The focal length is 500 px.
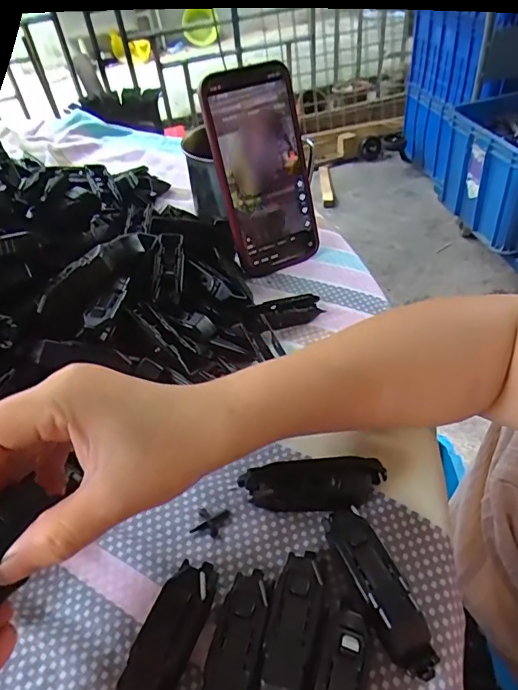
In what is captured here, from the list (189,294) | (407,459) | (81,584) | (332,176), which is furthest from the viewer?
(332,176)

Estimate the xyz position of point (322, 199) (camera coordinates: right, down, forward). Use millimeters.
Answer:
(278, -642, 2194)

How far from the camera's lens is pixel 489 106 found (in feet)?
5.48

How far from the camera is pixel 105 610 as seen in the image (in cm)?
24.8

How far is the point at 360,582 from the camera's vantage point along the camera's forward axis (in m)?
0.23

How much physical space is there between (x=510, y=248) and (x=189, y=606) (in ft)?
5.30

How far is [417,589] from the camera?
0.24m

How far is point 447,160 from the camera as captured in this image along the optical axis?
1.76 m

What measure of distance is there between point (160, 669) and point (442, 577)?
0.14 meters

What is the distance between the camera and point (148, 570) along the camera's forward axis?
26.1 centimetres

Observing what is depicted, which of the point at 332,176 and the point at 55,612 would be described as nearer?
the point at 55,612

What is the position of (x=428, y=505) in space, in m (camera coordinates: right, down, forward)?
(0.094, 0.089, 0.275)

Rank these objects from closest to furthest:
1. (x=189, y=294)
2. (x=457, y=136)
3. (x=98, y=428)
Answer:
(x=98, y=428), (x=189, y=294), (x=457, y=136)

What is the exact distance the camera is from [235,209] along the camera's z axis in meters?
0.42

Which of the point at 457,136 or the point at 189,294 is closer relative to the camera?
the point at 189,294

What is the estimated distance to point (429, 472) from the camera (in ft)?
0.95

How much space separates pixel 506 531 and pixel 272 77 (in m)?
0.41

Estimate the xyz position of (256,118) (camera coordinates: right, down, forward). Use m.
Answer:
(-0.002, -0.183, 0.401)

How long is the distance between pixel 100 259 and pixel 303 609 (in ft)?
0.83

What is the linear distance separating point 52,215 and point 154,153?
30.8cm

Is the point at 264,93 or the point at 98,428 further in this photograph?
the point at 264,93

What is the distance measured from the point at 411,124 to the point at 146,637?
2543 millimetres

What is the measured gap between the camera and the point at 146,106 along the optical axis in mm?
2195
